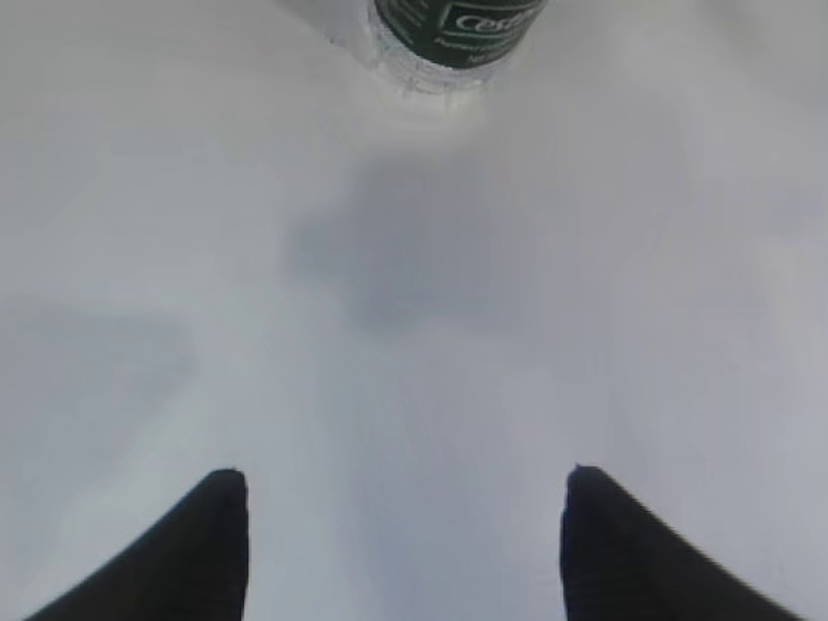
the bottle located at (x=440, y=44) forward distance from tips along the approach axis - 126mm
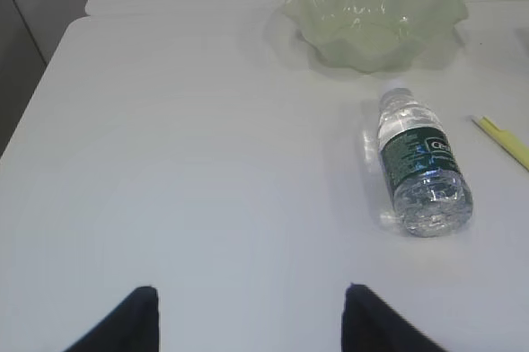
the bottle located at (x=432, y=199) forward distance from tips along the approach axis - 235mm
